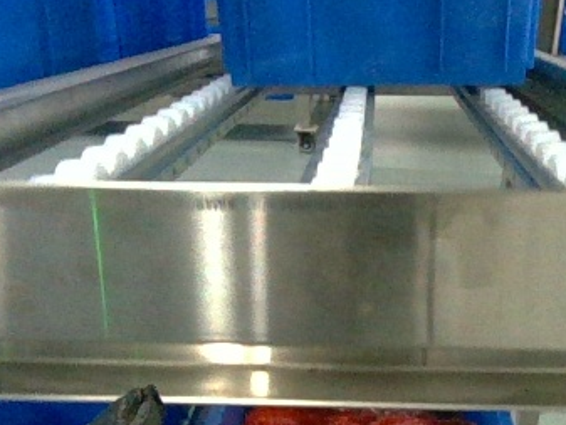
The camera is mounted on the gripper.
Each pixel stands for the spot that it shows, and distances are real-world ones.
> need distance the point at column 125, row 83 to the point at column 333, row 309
Somewhere around 47.2 cm.
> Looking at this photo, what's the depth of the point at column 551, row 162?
Roughly 41.9 cm from the viewpoint.
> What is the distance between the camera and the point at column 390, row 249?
Estimated at 25.9 cm.
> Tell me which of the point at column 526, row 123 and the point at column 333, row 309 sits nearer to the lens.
The point at column 333, row 309 is nearer the lens.
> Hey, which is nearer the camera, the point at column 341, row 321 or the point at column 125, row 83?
The point at column 341, row 321 is nearer.
